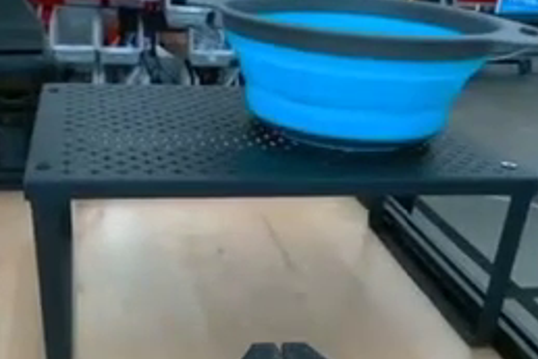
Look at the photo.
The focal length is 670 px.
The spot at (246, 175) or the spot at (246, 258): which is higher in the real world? The spot at (246, 175).
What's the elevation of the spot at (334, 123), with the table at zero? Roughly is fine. About 16 cm.
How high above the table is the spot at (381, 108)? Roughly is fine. About 17 cm.
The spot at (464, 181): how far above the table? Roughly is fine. About 13 cm.
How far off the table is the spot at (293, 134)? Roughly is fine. About 14 cm.
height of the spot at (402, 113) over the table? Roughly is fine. About 17 cm.
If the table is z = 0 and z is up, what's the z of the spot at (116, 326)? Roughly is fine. About 0 cm.
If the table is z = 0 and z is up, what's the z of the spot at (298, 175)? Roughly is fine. About 13 cm.
